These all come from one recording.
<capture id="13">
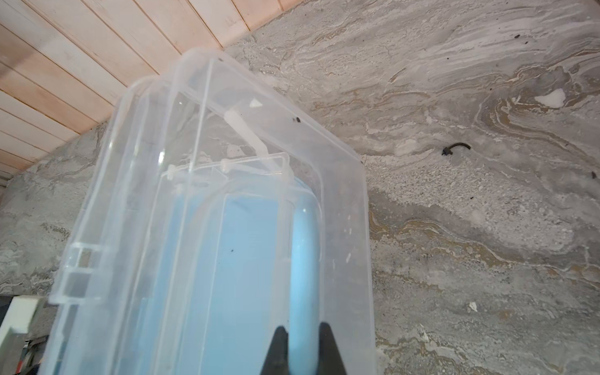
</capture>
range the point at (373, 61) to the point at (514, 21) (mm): 148
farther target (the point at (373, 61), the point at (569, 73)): point at (373, 61)
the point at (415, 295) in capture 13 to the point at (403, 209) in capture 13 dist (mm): 76
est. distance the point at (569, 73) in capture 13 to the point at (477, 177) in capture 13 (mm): 124
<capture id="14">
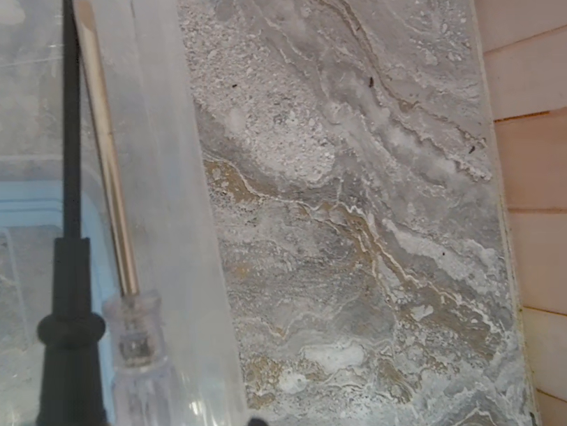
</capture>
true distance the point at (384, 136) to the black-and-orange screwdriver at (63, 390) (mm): 240
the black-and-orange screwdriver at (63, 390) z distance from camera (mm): 96
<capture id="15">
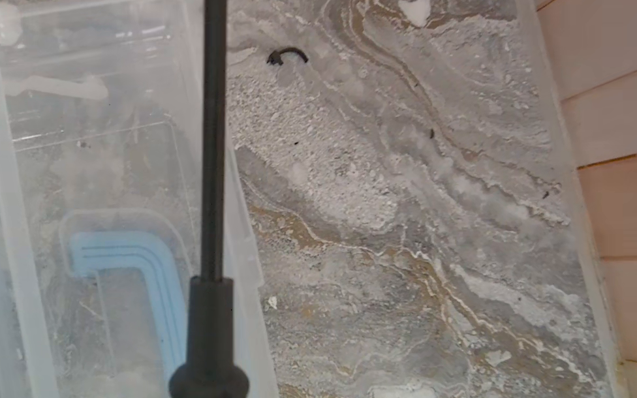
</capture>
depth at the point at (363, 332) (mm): 269
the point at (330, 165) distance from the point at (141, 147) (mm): 112
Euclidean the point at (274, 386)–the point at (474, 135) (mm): 191
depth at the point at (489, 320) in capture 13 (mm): 218
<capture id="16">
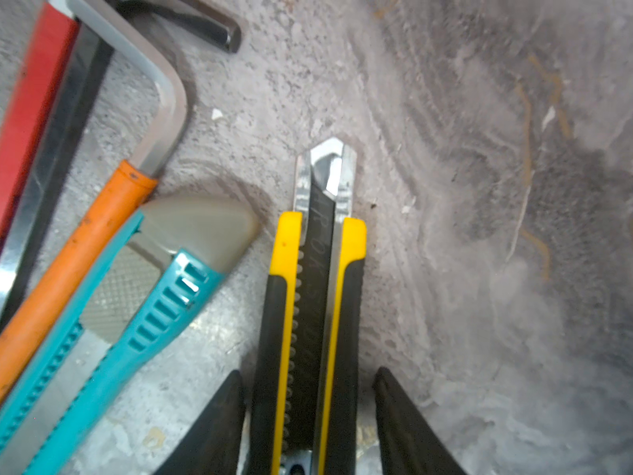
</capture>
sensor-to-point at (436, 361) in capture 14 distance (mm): 320
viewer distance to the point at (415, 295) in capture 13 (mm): 243
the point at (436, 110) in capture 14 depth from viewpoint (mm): 315
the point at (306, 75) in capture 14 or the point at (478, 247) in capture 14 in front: point at (306, 75) in capture 14
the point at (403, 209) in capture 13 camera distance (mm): 273
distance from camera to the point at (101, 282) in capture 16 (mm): 77
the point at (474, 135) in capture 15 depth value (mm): 312
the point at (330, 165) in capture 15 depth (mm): 274
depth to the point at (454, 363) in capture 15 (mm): 288
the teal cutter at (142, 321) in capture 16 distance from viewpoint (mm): 80
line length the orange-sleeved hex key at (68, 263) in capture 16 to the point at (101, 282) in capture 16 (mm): 15
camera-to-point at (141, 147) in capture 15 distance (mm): 232
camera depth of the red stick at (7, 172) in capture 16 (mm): 81
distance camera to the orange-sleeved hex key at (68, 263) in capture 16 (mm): 80
